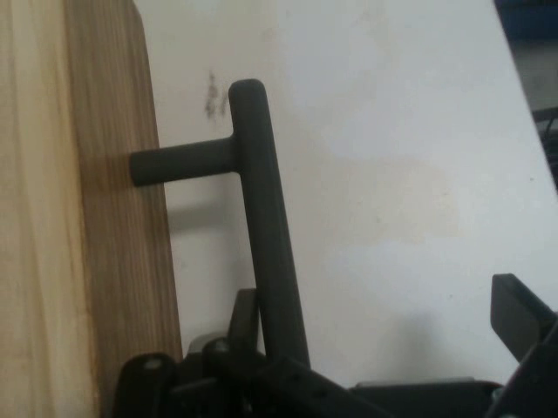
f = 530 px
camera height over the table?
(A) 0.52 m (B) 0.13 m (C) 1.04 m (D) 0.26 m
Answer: (D) 0.26 m
